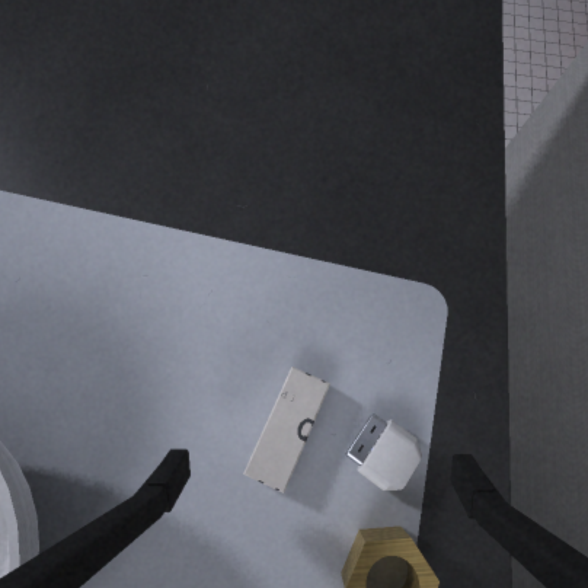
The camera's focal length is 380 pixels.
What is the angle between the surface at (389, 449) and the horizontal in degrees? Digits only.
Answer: 0
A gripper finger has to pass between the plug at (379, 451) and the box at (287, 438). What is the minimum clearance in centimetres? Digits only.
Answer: 1.8
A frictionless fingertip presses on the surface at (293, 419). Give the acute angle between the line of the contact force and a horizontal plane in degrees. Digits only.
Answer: 90
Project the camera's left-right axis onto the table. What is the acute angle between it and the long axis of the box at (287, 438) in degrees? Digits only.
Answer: 65
